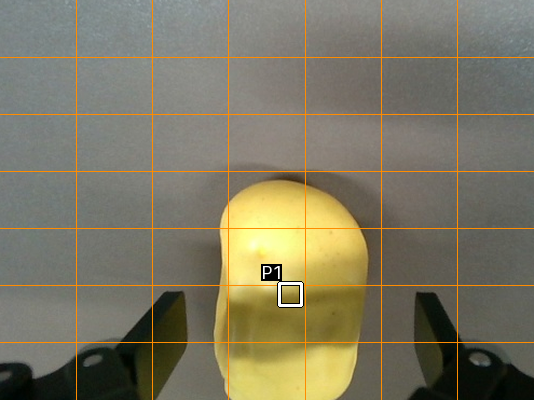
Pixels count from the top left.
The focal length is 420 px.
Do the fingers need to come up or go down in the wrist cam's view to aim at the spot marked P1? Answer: Up
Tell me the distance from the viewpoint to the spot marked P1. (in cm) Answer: 13.5 cm
